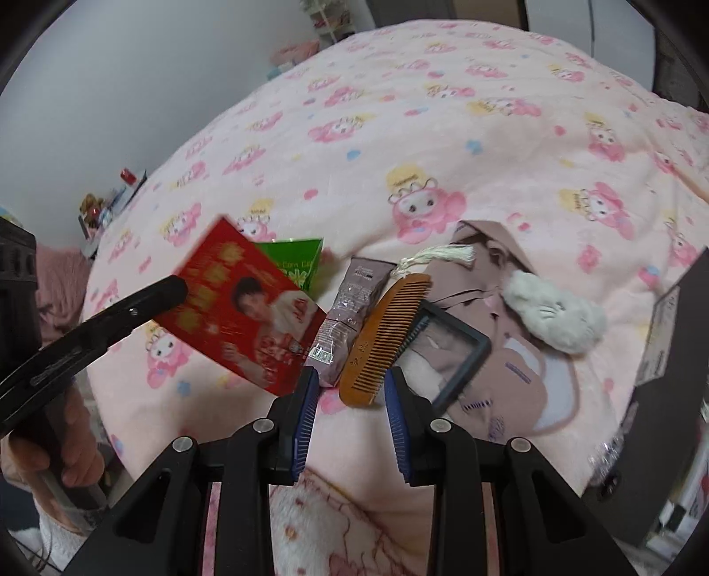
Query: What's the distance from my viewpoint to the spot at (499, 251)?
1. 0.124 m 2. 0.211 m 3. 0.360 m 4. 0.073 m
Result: 2. 0.211 m
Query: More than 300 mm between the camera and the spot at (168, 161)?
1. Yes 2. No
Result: 1. Yes
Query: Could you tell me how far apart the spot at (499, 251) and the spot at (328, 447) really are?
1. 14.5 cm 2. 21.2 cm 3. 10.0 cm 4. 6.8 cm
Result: 2. 21.2 cm
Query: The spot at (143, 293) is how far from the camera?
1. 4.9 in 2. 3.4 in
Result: 1. 4.9 in
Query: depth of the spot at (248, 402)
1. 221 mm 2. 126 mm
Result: 1. 221 mm
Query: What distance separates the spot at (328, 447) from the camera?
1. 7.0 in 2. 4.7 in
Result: 1. 7.0 in
